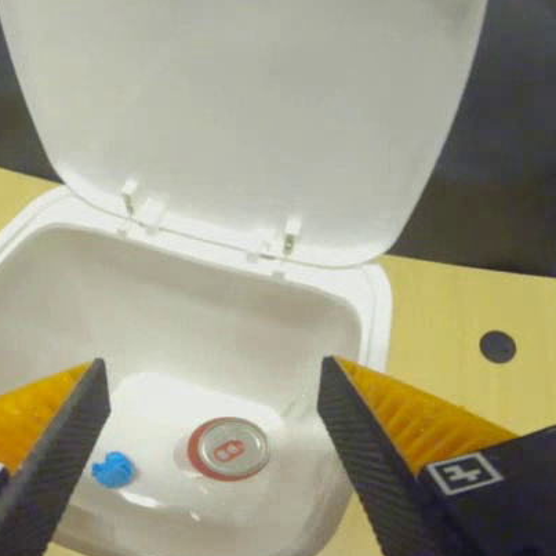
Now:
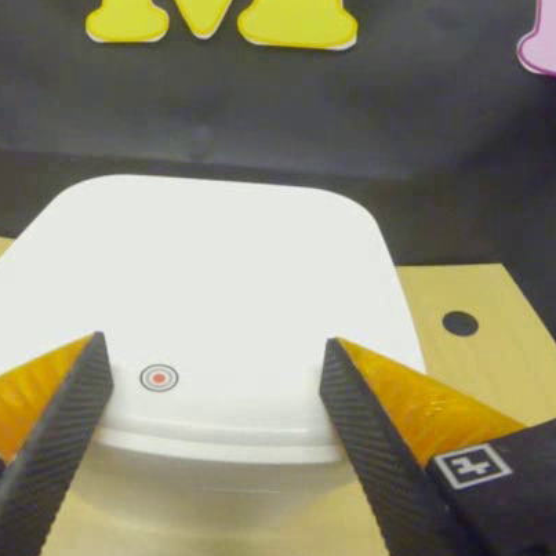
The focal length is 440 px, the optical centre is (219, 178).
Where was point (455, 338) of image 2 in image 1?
[488, 363]
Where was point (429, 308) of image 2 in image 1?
[472, 320]
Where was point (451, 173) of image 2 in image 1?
[533, 179]
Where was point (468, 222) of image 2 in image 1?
[539, 234]
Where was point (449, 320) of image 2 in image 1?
[486, 341]
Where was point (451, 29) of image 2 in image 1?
out of view
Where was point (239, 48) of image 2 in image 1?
hidden
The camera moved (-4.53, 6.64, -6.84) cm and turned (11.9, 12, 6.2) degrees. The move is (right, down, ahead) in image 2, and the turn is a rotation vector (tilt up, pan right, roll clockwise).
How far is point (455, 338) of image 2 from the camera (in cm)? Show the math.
In image 1: (488, 363)
Lens distortion: too large to triangulate
Estimated depth ≈ 47.5 cm
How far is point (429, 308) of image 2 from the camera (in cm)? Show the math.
In image 1: (472, 320)
Lens distortion: too large to triangulate
Estimated depth ≈ 53.5 cm
